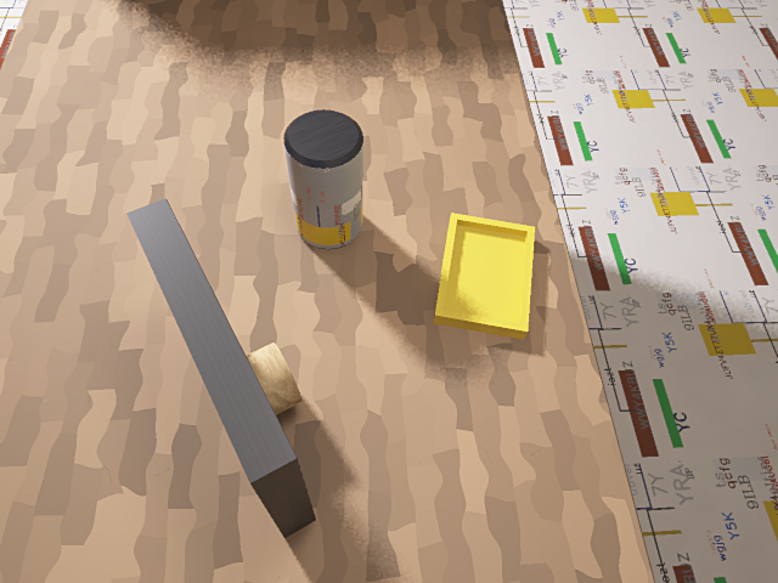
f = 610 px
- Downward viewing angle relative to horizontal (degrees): 59
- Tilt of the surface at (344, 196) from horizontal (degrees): 90
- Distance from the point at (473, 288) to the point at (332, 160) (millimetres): 179
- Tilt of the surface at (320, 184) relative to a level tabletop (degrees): 90
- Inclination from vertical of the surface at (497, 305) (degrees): 90
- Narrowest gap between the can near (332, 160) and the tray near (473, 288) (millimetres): 84
